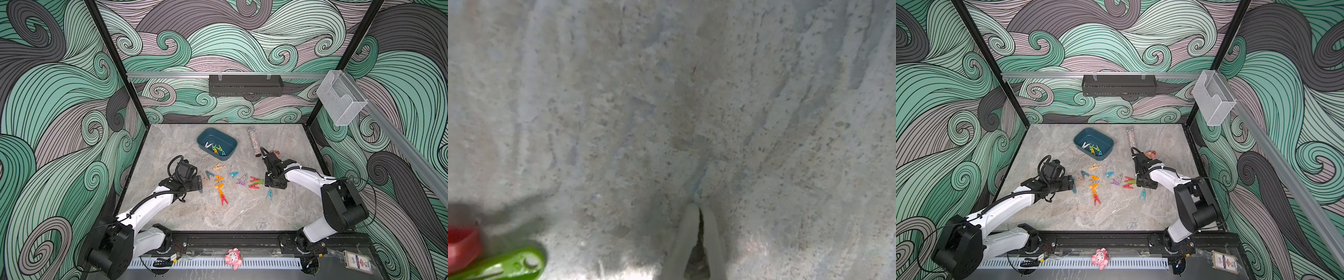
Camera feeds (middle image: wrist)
Would the grey clothespin at pixel (677,271) be more than 20 cm from the camera in this shot? Yes or no?
Answer: no
Estimate the true distance between the point at (602,92) and the grey clothespin at pixel (677,271).
Answer: My estimate is 6.5 cm.
Tell me if the point at (831,144) is beyond 8.4 cm from the camera. Yes or no?
Answer: yes
Estimate the distance from the camera to the point at (791,51).
Answer: The point at (791,51) sits about 10.7 cm away.
How far is the point at (791,51) located from the point at (831,144)?
Answer: Just about 3.6 cm.
